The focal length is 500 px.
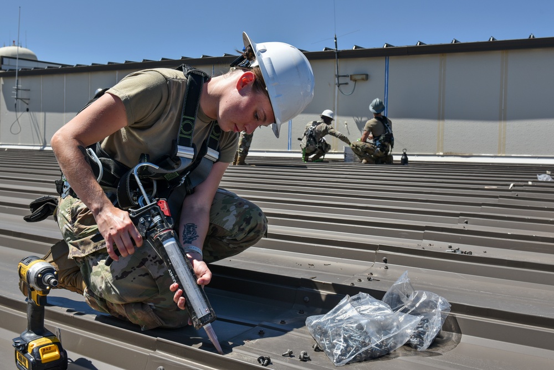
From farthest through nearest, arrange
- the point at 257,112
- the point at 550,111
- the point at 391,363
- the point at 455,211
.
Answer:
the point at 550,111
the point at 455,211
the point at 257,112
the point at 391,363

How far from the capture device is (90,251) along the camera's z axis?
2064 millimetres

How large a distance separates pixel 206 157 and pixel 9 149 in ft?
46.0

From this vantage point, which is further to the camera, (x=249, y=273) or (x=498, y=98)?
(x=498, y=98)

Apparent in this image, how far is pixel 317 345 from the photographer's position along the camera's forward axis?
1.93 m

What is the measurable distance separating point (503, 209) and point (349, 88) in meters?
8.96

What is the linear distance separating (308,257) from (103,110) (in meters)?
1.69

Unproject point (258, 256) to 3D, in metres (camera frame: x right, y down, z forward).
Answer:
(-0.12, 0.45, 3.19)

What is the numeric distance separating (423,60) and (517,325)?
10781mm

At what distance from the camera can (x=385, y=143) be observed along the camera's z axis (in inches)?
357

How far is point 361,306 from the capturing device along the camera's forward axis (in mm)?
2074

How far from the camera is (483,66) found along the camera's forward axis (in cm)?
1141

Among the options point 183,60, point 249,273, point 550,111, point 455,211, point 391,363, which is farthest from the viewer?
point 183,60

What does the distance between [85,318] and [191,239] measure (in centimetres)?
55

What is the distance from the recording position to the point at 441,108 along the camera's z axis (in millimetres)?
11875

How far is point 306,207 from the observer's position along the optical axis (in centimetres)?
444

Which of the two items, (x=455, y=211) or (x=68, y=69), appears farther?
(x=68, y=69)

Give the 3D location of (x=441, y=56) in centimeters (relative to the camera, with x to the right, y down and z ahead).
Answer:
(385, -300, 1170)

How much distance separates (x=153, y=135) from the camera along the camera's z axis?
6.98 feet

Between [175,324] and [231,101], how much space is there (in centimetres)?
96

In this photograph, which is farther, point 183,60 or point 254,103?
point 183,60

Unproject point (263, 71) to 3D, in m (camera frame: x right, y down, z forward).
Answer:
(-0.06, -0.48, 2.12)

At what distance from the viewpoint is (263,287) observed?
8.36 feet
